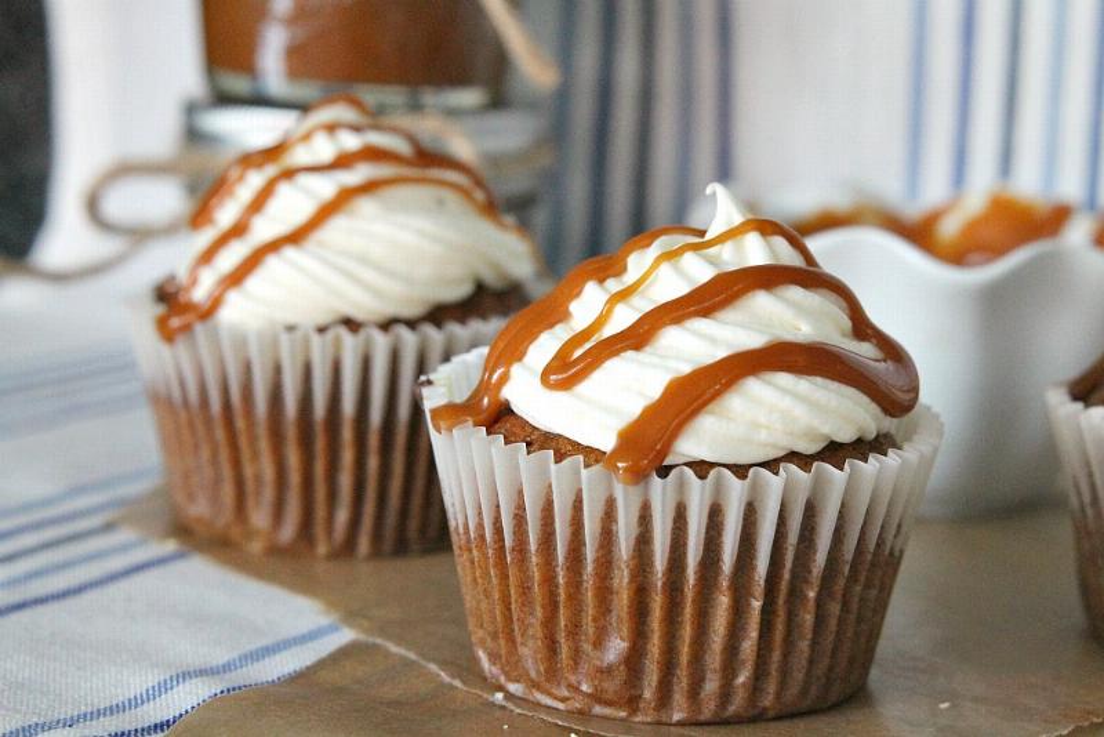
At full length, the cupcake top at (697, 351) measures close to 6 cm.
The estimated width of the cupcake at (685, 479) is 7 cm.
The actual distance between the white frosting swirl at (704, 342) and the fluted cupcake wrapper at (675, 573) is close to 3 cm.
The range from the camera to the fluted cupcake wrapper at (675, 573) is 29 cm.
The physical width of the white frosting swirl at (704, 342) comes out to 5 cm.
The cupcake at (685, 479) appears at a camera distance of 28 cm.
